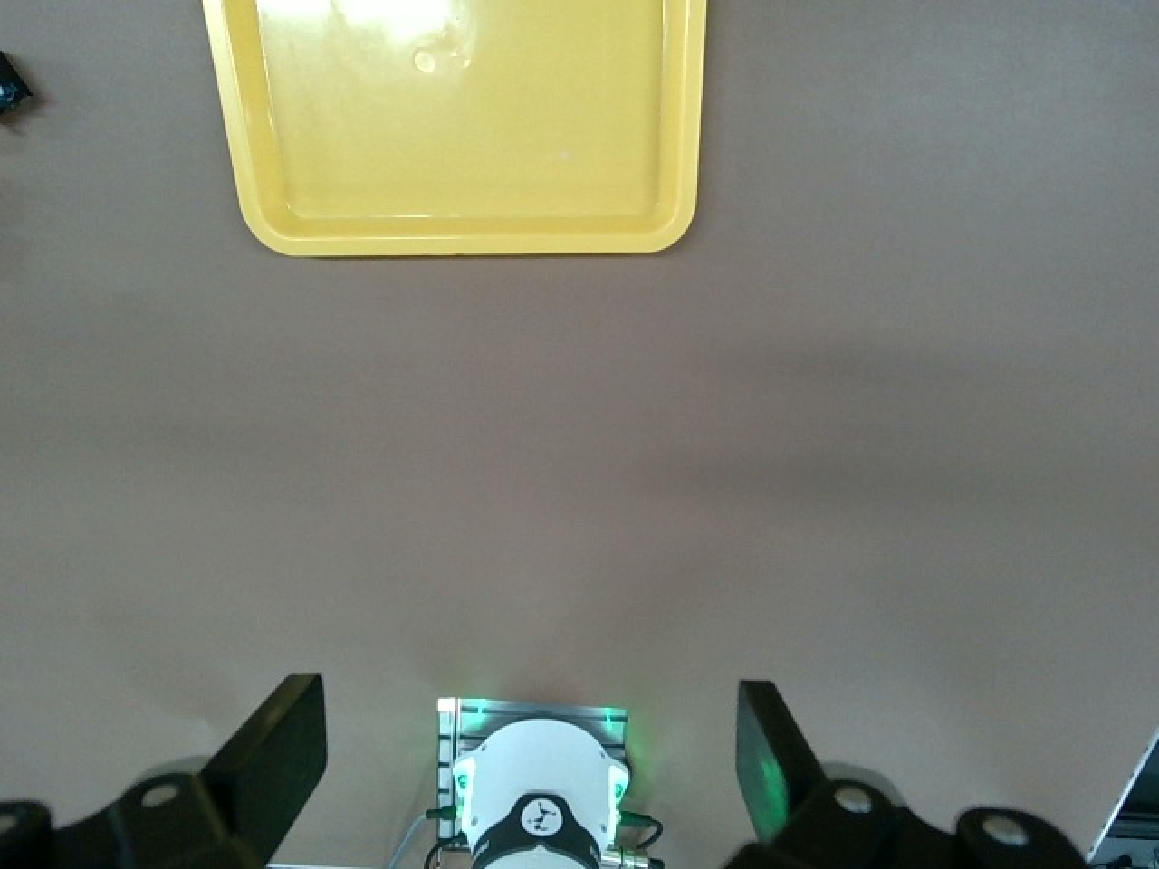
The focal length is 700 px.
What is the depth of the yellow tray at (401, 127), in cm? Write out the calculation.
Actual size ≈ 33.5 cm
Opposite edges: (227, 127), (698, 127)
Apparent size = 698 − 227 = 471 px
Distance = focal length × actual size ÷ apparent size = 700 × 33.5 ÷ 471 = 49.8 cm
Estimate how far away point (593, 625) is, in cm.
69.1
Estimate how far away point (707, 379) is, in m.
0.595
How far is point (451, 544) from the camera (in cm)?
65.3
